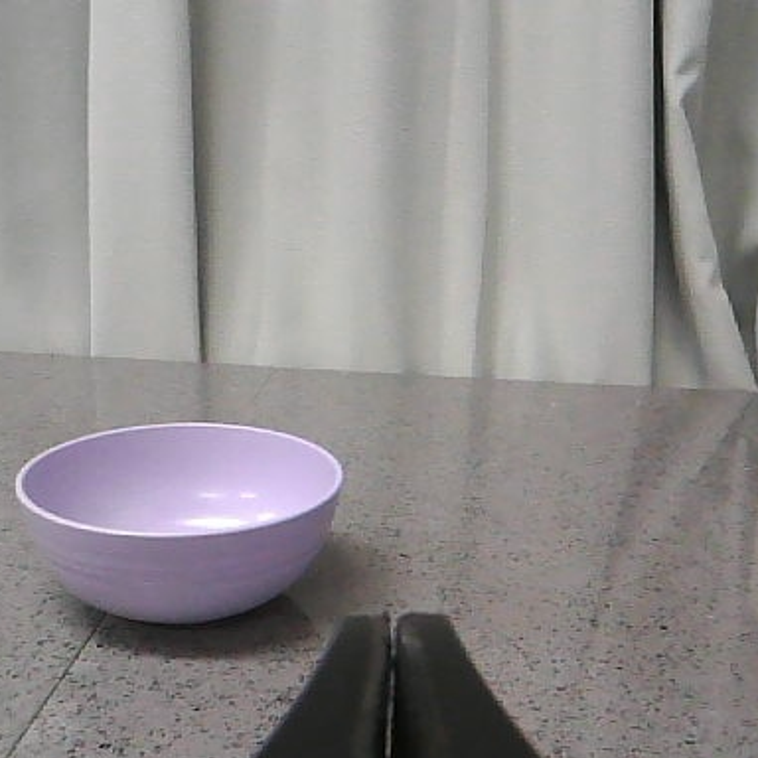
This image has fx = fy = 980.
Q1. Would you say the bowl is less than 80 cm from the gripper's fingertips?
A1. Yes.

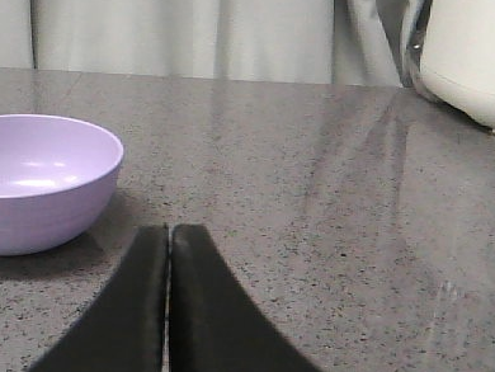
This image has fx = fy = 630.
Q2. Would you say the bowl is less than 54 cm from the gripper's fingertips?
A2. Yes.

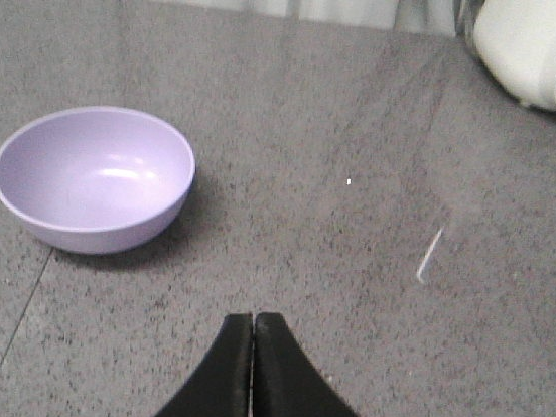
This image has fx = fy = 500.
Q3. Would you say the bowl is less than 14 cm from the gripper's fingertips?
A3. No.

